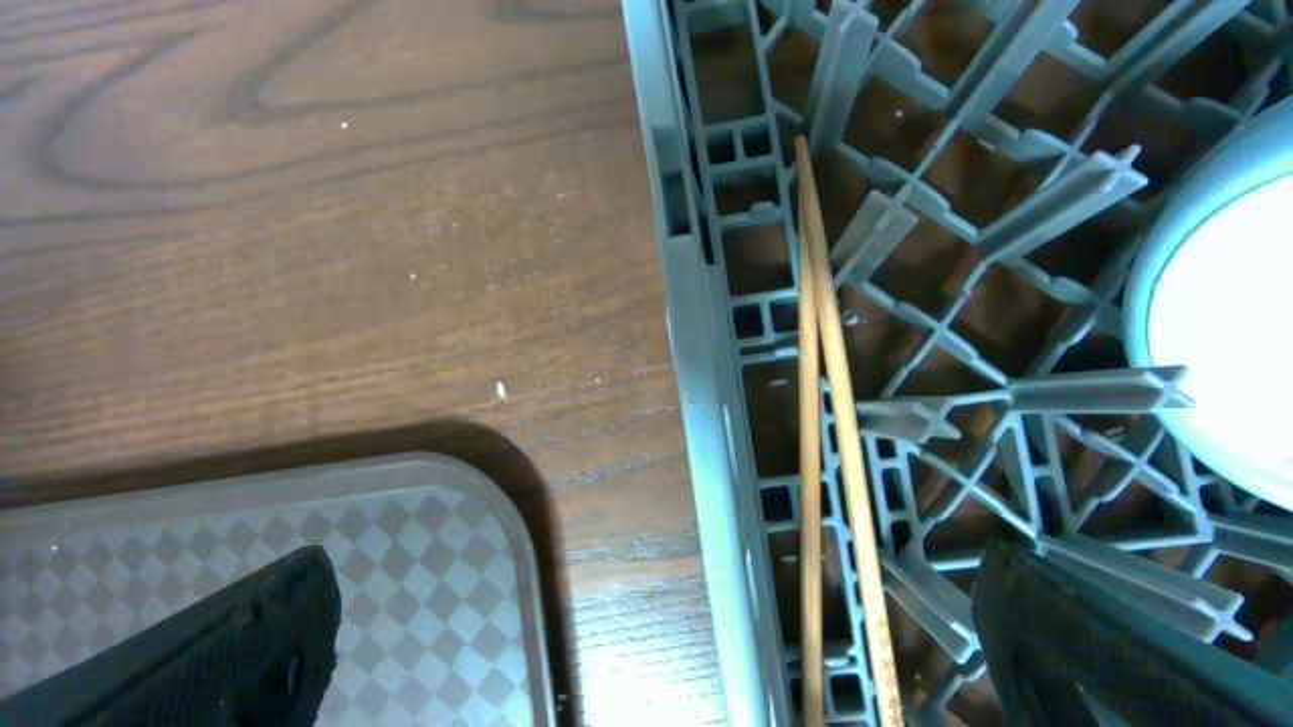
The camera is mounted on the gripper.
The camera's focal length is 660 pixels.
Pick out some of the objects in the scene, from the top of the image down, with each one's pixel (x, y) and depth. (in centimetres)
gray dish rack: [999, 172], 24.9 cm
white plate: [1211, 285], 16.4 cm
wooden chopstick: [809, 366], 23.0 cm
wooden chopstick: [857, 495], 22.0 cm
gray textured tray: [435, 568], 26.6 cm

